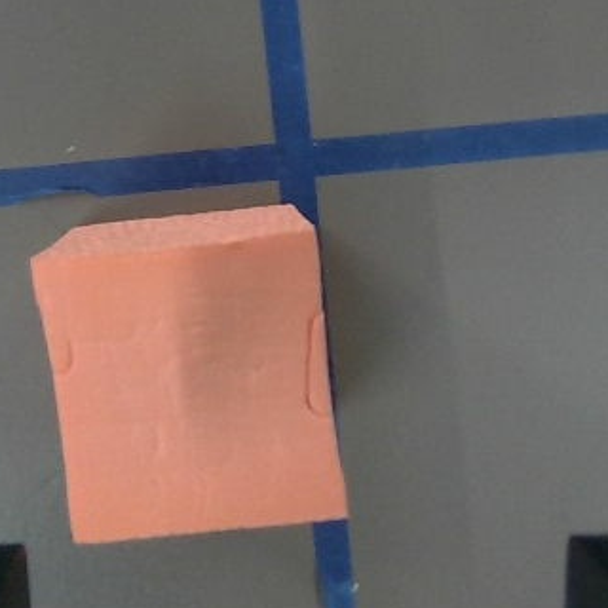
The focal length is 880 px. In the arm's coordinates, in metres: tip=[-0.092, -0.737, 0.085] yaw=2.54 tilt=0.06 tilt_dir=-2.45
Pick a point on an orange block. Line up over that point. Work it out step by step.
Orange block: pixel (181, 320)
Going straight down, the gripper lands at: (282, 513)
Offset right in the image ≈ -0.020 m
Offset up in the image ≈ 0.041 m
Image right, in the arm's axes = (cos(yaw), sin(yaw)) = (cos(2.54), sin(2.54)) = (-0.824, 0.566)
Image up, in the arm's axes = (-sin(yaw), cos(yaw)) = (-0.566, -0.824)
Move = offset right · image right + offset up · image up = -0.020 · (-0.824, 0.566) + 0.041 · (-0.566, -0.824) = (-0.007, -0.045) m
Goal = tip + move = (-0.092, -0.737) + (-0.007, -0.045) = (-0.099, -0.782) m
Length of the move = √((-0.007)² + (-0.045)²) = 0.046 m
Lined up before the move (within 0.02 m)? 0.046 ≥ 0.02, so no
